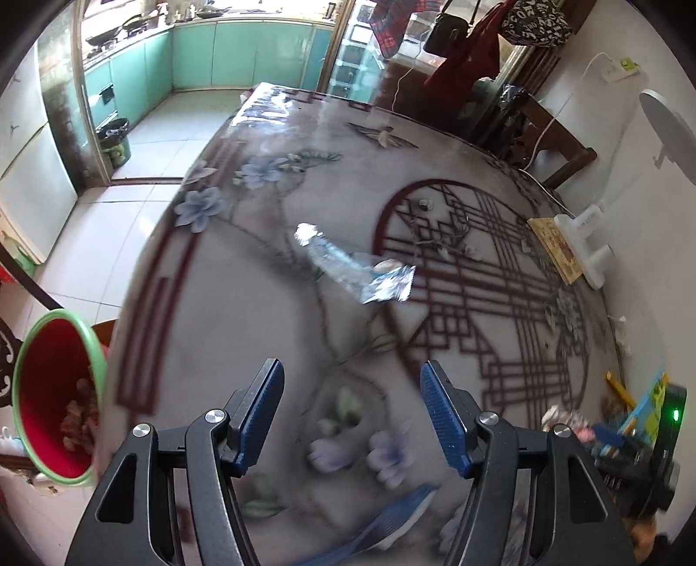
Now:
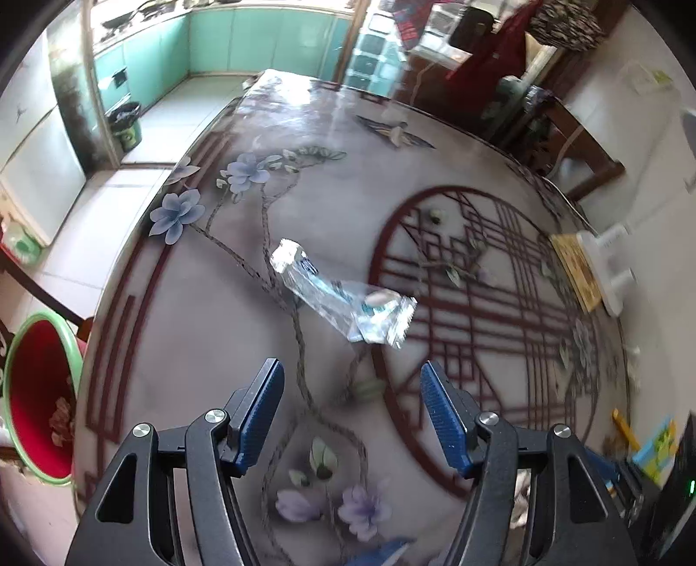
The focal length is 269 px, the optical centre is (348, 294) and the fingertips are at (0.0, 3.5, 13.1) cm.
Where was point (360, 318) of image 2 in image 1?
[370, 284]
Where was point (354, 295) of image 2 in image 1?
[364, 266]
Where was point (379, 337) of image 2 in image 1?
[388, 296]
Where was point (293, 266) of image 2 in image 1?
[311, 244]
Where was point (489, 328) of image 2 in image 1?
[478, 294]
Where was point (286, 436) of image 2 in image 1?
[316, 388]
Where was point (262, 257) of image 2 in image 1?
[282, 239]
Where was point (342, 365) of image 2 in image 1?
[359, 323]
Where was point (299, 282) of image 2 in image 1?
[318, 256]
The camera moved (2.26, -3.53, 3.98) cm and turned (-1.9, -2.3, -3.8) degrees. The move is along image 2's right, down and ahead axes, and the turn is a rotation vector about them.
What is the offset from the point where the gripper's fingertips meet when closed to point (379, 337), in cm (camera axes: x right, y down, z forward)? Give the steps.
In image 1: (388, 296)
Lens distortion: small
Corrected for the turn = (388, 296) rotated by (1.9, 2.3, 3.8) degrees = (399, 290)
Shift in y = 290 - 337 = -47 px
Pixels from centre = 290 - 294 = -4 px
Depth = (focal length * move down - pixels from centre * move ahead) / shift = (269 * (-3.53) - (-4) * 3.98) / (-47) = (-949.57 - (-15.92)) / (-47) = -933.65 / (-47) = 19.9 cm
Right of the camera = (x - centre x) * depth / focal length = (379 - 348) * 19.9 / 269 = 2.3 cm
Down from the camera = (y - centre y) * depth / focal length = (337 - 294) * 19.9 / 269 = 3.2 cm
From the fingertips = (right, down, depth) - fingertips = (2.3, 3.2, 19.9) - (0.0, 3.5, 13.1) = (2.3, -0.3, 6.8) cm
Between the fingers? no
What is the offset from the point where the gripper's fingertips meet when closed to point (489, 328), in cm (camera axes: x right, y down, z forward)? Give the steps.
In image 1: (478, 294)
Lens distortion: too large to triangulate
Estimated depth: about 25.7 cm
Right of the camera: about 15.0 cm
Down from the camera: about 3.7 cm
From the fingertips = (right, down, depth) - fingertips = (15.0, 3.7, 25.7) - (0.0, 3.5, 13.1) = (15.0, 0.2, 12.6) cm
Between the fingers? no
